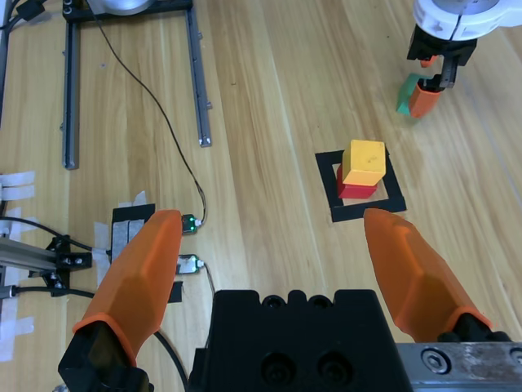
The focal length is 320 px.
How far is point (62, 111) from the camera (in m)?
0.473
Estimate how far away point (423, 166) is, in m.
0.445
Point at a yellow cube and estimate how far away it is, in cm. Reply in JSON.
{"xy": [364, 155], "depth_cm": 36.3}
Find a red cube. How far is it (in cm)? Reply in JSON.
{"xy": [347, 191], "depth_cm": 40.8}
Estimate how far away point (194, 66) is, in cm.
48.5
